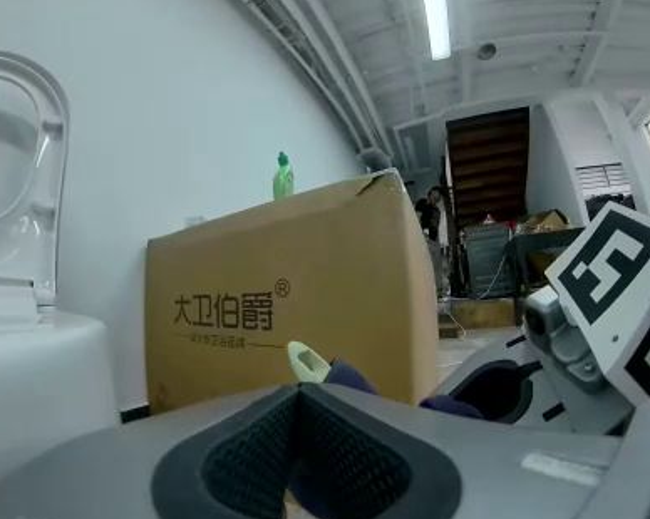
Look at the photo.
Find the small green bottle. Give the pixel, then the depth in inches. (282, 176), 26.5 inches
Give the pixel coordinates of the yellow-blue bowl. I don't see any yellow-blue bowl in this image.
